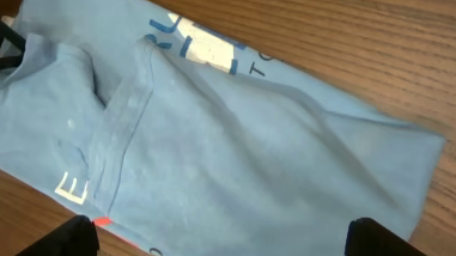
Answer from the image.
How deep is the blue cloth at x=184, y=139 relative to the fingertips, in the gripper's pointing direction?
[A] 4.9 centimeters [B] 20.7 centimeters [C] 10.1 centimeters [D] 2.4 centimeters
Answer:
[B]
Verify: TCP axis passes within 5 centimeters of the blue cloth at x=184, y=139.
[A] No [B] Yes
Answer:
[A]
